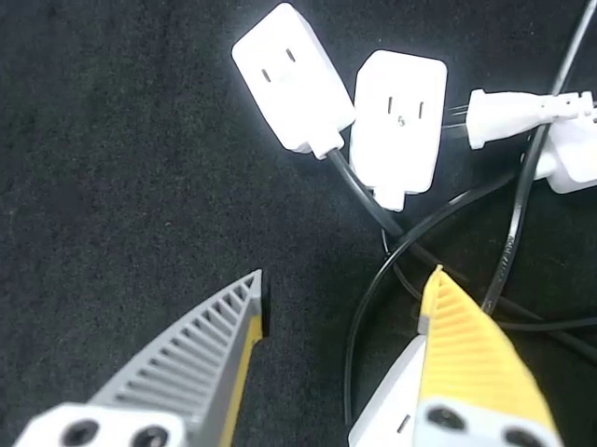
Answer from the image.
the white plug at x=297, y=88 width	0.032 m.
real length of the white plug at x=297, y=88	0.054 m.
